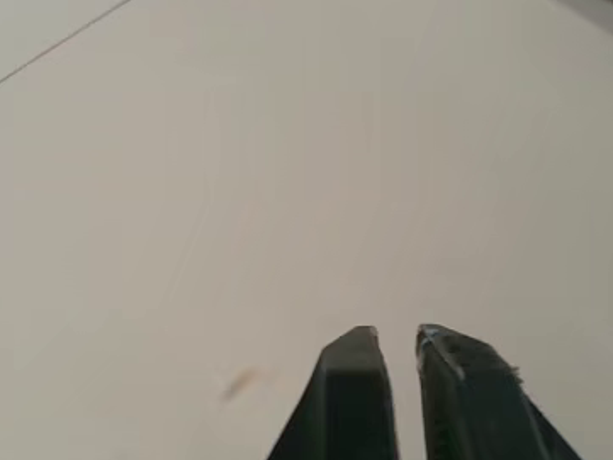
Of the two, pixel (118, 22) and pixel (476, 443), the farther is pixel (118, 22).
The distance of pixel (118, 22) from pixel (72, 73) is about 30 mm.
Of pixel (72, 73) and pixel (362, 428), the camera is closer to pixel (362, 428).
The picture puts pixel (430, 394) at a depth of 83 mm.
